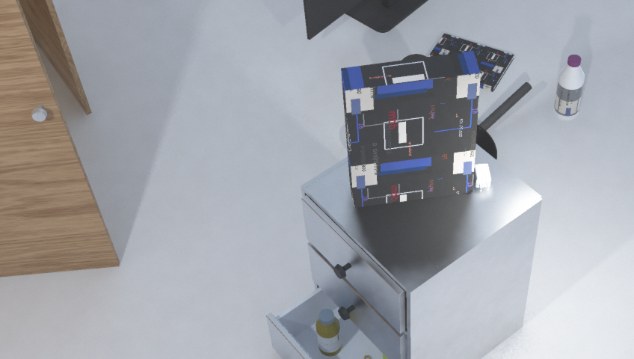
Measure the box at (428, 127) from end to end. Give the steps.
True size ≈ 21.6 cm
Endpoints: (346, 138), (477, 121)
Size in the image = sqrt((477 - 346)^2 + (138 - 121)^2) = 132 px
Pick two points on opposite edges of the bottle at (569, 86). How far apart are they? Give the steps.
True size ≈ 5.8 cm
Endpoints: (557, 85), (582, 89)
Size in the image = sqrt((582 - 557)^2 + (89 - 85)^2) = 25 px
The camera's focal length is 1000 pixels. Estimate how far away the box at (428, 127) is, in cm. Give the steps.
Distance = focal length * true size / size in the image = 1000 * 21.6 / 132 = 163.6 cm
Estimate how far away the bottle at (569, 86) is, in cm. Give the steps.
Distance = focal length * true size / size in the image = 1000 * 5.8 / 25 = 232.0 cm
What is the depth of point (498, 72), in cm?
253.1
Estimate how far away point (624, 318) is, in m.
2.061
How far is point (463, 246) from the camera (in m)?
1.696
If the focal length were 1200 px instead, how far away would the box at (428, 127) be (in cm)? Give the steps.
Distance = focal length * true size / size in the image = 1200 * 21.6 / 132 = 196.4 cm
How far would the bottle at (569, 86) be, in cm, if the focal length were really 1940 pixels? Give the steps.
Distance = focal length * true size / size in the image = 1940 * 5.8 / 25 = 450.1 cm
